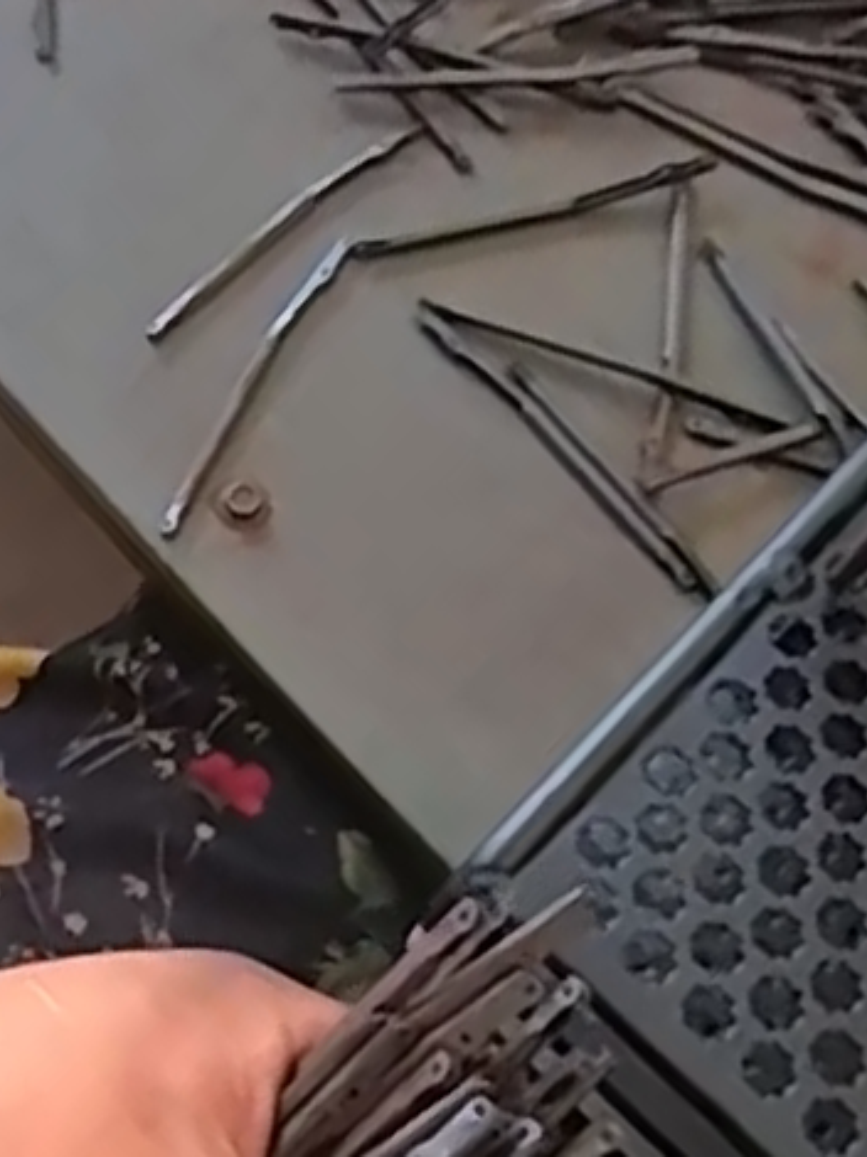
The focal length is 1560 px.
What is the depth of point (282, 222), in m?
0.41
